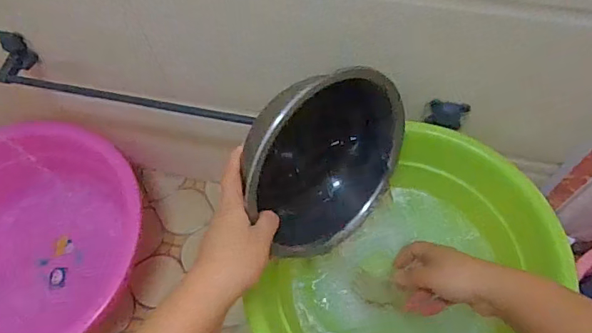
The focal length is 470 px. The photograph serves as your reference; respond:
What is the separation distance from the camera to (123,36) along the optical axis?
0.651 meters

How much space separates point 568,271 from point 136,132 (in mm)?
776

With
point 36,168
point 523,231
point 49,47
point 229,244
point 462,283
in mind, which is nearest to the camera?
point 229,244

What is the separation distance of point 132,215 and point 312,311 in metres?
0.398

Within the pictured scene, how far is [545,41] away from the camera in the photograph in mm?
535

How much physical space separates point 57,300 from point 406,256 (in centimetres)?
65.3

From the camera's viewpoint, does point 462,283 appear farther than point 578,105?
No

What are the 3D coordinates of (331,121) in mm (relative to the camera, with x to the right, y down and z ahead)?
(40, -52, 537)

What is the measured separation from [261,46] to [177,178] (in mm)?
456

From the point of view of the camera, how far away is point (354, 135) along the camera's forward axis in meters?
0.539

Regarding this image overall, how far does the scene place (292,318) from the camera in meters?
0.563

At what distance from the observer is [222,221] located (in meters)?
0.417

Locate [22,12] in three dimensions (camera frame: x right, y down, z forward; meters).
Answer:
(-0.386, -0.217, 0.662)

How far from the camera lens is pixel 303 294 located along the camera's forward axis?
1.907ft

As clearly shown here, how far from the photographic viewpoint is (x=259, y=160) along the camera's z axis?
1.338 ft

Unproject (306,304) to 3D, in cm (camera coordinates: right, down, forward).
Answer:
(1.3, 17.0, 57.7)

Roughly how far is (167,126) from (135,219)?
0.741 feet

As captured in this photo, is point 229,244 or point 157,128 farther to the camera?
point 157,128

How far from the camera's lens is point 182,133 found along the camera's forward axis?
96.2 centimetres

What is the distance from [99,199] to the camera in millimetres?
943

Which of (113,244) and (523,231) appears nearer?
(523,231)

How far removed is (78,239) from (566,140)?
2.833 ft

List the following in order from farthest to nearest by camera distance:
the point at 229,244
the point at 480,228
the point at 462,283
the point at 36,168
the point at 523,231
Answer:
the point at 36,168 > the point at 480,228 > the point at 523,231 > the point at 462,283 > the point at 229,244
